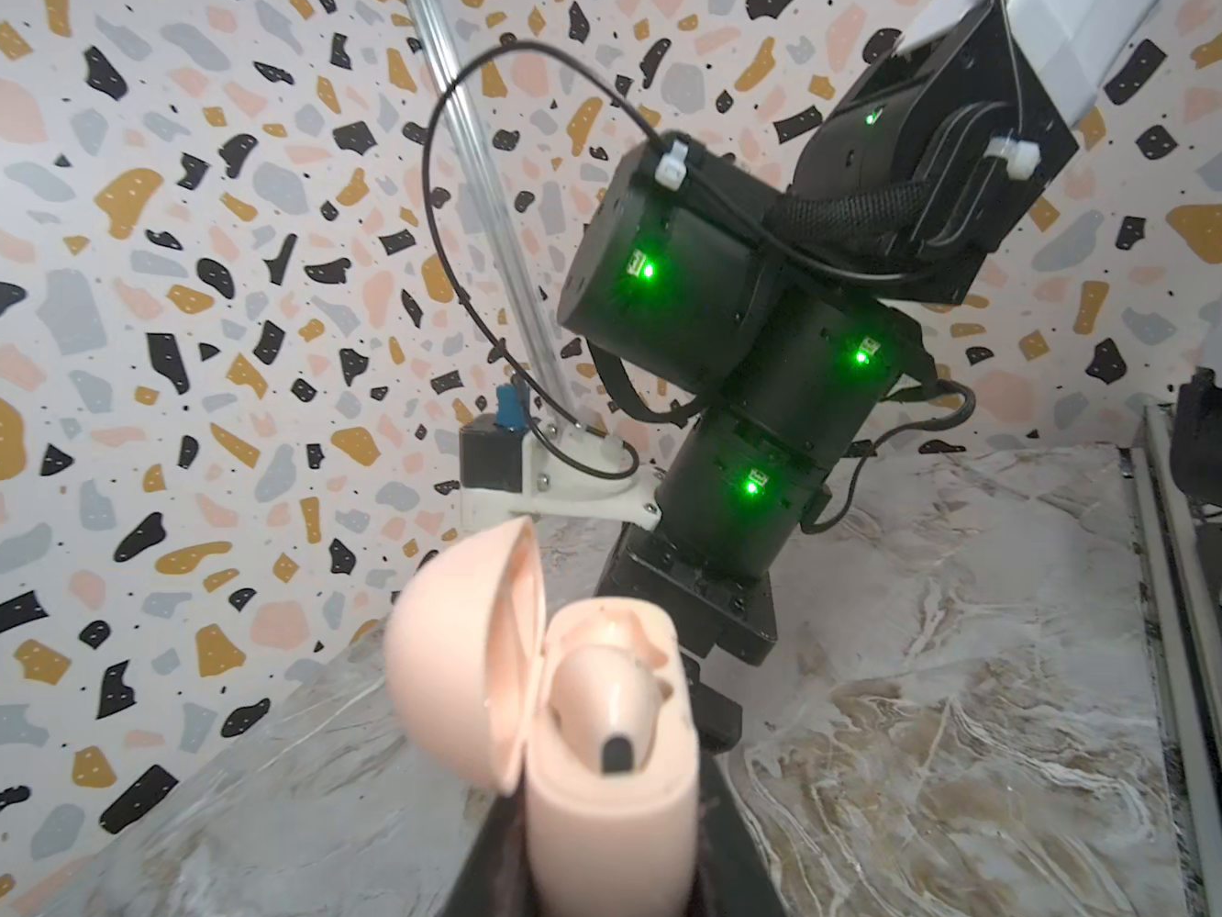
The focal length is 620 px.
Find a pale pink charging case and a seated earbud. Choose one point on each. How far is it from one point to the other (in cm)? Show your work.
Pale pink charging case: at (476, 649), depth ≈ 7.3 cm
Seated earbud: at (605, 698), depth ≈ 7.1 cm
Offset in the image plane ≈ 1.6 cm
Depth offset = 7.3 - 7.1 = 0.2 cm
Straight-line distance = √(offset in the image plane² + depth offset²) = √(1.6² + 0.2²) = 1.6 cm
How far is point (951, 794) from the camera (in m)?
0.338
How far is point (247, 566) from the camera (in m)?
0.658
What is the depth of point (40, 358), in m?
0.532
